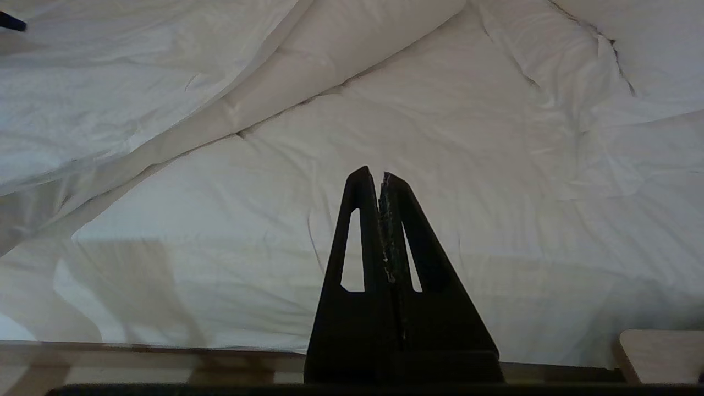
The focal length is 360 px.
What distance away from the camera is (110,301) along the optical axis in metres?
0.449

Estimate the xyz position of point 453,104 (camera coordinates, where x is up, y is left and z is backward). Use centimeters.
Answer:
(15.3, -16.5, -57.1)

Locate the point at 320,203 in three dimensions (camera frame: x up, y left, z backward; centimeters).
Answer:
(-0.5, 3.7, -42.5)

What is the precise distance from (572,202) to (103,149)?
1.798ft

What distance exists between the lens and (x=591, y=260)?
40.3 cm

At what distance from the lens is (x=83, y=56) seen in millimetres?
432

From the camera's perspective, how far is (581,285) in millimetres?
403

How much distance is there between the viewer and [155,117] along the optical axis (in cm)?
42.5

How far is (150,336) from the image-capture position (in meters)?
0.461

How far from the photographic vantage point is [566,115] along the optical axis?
49.7cm

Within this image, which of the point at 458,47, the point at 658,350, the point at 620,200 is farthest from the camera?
the point at 458,47

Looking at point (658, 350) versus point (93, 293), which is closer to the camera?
point (658, 350)

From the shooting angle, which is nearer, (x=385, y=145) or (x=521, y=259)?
(x=521, y=259)

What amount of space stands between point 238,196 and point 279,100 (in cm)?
17.9

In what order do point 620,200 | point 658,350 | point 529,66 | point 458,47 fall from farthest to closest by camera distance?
point 458,47, point 529,66, point 620,200, point 658,350

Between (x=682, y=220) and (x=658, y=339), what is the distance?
0.142m

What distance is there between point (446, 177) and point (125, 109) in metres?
0.386

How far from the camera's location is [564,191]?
42.9cm

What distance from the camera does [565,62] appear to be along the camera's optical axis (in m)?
0.532

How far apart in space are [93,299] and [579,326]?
23.50 inches

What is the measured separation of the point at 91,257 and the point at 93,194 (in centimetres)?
7.8

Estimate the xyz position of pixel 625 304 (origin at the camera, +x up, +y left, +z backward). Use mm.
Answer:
(-121, -316, -404)
